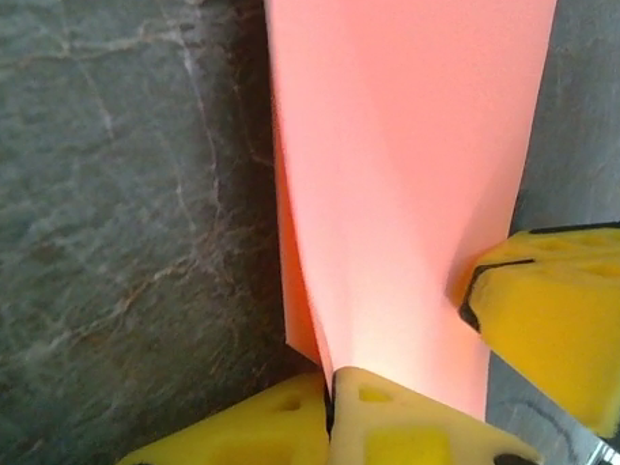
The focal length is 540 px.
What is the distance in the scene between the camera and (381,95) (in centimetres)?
9.0

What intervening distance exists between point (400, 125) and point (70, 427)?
0.228 feet

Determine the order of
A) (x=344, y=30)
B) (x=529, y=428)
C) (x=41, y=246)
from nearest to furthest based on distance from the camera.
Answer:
(x=41, y=246)
(x=344, y=30)
(x=529, y=428)

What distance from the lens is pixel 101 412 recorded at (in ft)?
0.229

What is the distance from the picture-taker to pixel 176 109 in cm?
6.5

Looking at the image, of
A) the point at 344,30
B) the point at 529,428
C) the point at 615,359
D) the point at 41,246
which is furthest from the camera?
the point at 529,428

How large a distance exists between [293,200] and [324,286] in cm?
1.8

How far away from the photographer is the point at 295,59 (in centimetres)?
7.3

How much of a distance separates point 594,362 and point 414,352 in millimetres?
38

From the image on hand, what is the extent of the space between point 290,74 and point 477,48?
0.057 metres

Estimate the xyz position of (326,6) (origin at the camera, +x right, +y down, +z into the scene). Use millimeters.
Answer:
(2, -33, 75)

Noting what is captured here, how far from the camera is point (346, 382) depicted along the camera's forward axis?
0.275 ft

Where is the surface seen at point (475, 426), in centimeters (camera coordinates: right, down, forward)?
(2.2, 2.5, 7.0)

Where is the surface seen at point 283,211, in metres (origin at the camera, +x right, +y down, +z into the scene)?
(-0.004, -0.003, 0.083)

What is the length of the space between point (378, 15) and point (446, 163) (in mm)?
40

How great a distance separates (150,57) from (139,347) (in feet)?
0.120

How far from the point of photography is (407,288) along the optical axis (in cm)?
11.4

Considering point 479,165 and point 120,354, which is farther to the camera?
point 479,165

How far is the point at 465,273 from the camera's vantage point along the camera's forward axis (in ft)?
0.440

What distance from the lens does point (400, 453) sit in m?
0.072

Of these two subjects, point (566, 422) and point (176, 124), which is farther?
point (566, 422)

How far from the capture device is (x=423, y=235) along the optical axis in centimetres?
11.4

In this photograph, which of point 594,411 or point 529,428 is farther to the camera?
point 529,428
